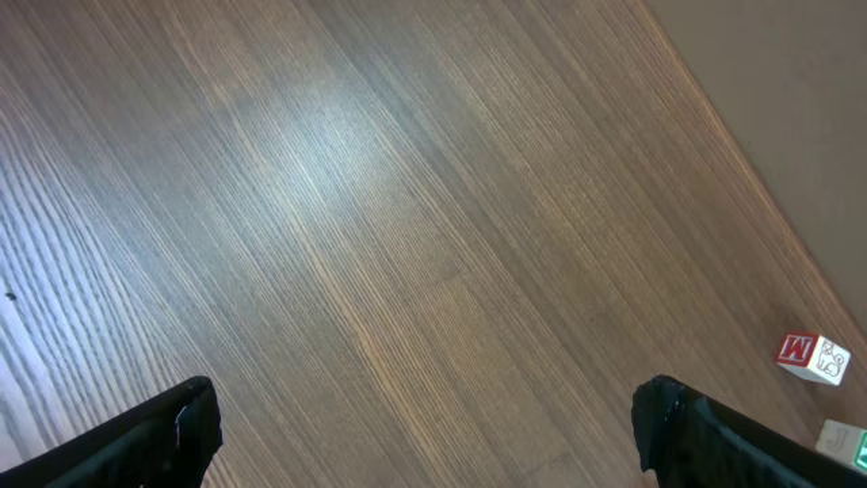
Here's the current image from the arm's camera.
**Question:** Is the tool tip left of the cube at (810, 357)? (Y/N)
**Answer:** Y

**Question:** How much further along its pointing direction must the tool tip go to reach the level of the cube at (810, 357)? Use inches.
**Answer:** Around 8.0 inches

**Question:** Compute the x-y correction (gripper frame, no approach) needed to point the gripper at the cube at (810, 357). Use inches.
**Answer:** Right 11.8 inches, down 6.4 inches

